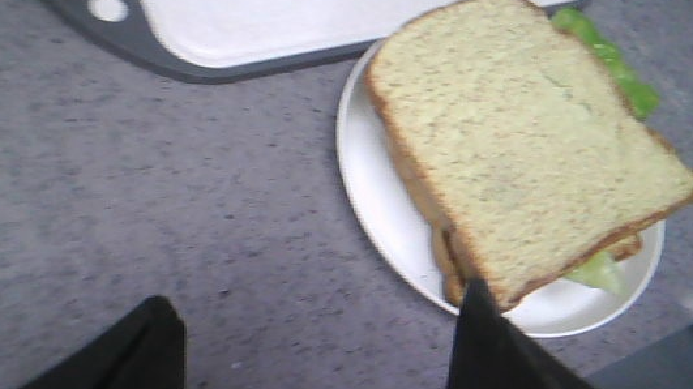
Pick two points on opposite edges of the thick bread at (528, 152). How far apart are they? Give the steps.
Real size ≈ 14.0 cm
Endpoints: (445, 7), (589, 256)
Apparent size = sqrt((589 - 445)^2 + (256 - 7)^2) = 288 px
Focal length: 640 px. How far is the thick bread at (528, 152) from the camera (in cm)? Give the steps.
Distance = focal length * real size / apparent size = 640 * 14.0 / 288 = 31.1 cm
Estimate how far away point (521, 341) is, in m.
0.100
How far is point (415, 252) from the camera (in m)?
0.322
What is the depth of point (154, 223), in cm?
29.6
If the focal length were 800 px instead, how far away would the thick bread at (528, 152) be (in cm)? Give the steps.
Distance = focal length * real size / apparent size = 800 * 14.0 / 288 = 38.9 cm
